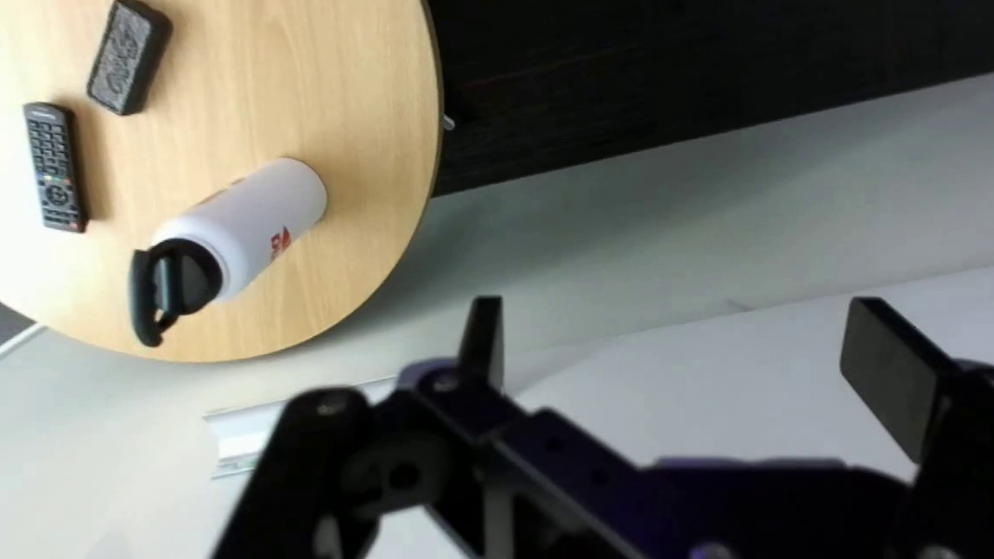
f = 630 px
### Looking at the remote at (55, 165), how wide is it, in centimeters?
5.2 centimeters.

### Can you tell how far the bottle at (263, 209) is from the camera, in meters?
0.647 meters.

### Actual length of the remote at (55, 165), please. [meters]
0.155 meters.

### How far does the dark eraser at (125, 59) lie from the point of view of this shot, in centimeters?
68.8 centimeters.

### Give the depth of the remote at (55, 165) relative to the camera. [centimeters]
74.5 centimeters.

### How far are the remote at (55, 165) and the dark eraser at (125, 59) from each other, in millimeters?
172 millimeters.

